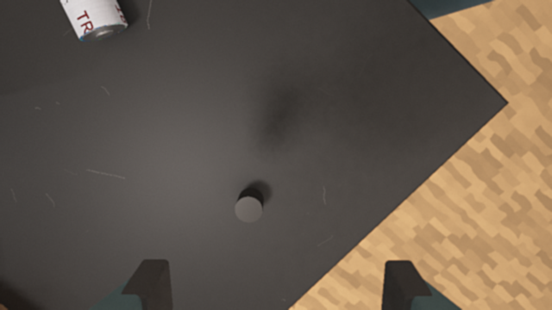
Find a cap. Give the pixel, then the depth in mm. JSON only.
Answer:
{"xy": [249, 205], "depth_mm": 212}

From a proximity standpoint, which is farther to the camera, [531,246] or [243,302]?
[531,246]

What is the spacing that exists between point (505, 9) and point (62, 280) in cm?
117.9

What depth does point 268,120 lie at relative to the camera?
21.5 centimetres

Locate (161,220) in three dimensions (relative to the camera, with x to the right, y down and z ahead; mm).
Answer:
(-77, 44, 234)

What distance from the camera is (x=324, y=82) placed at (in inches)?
8.19

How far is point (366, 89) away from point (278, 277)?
0.459 feet

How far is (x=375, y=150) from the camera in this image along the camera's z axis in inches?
8.57

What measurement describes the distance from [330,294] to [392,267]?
119.8 cm

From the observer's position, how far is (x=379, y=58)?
0.204 meters

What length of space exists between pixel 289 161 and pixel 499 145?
42.66 inches

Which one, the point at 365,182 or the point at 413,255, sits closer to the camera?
the point at 365,182

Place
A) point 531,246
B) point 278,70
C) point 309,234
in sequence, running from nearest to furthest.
1. point 278,70
2. point 309,234
3. point 531,246

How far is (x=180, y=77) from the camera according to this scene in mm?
210

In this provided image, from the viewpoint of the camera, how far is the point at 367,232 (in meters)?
0.232

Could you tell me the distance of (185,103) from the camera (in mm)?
214

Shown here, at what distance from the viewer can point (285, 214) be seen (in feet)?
0.756

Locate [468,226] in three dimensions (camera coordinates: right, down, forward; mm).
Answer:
(628, 232, 1137)
